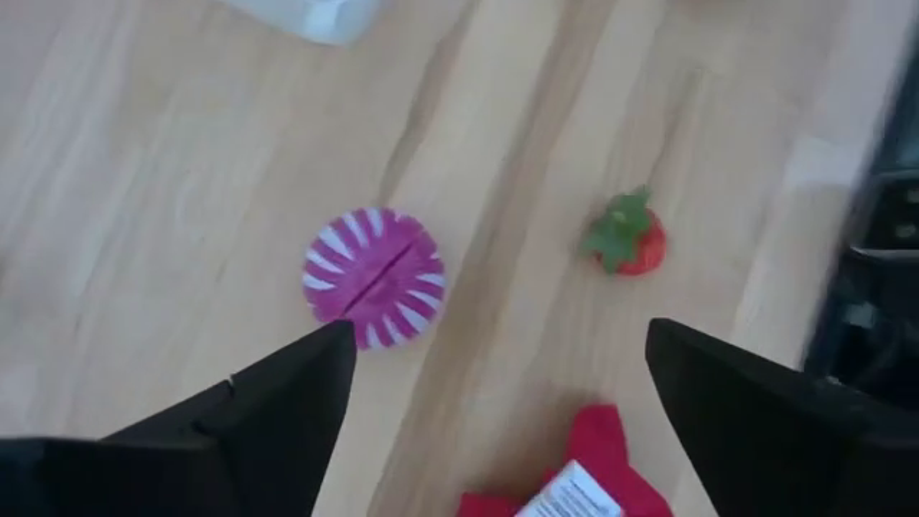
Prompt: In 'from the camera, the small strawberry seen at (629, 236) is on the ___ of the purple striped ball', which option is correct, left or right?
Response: Right

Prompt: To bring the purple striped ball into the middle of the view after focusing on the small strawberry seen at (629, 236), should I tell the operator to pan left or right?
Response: Left

